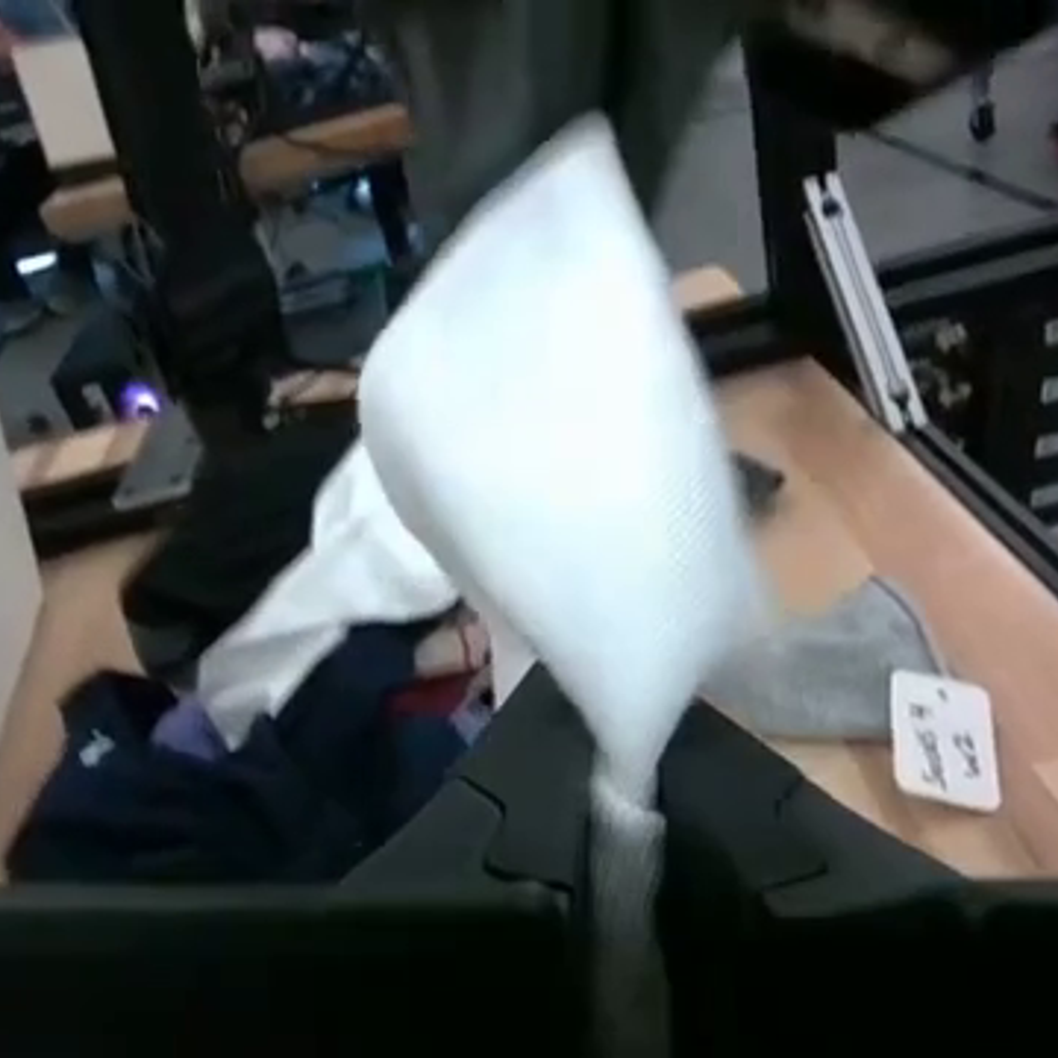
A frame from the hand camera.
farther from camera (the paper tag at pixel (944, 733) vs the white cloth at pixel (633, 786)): paper tag
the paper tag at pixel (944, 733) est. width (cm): 3.6
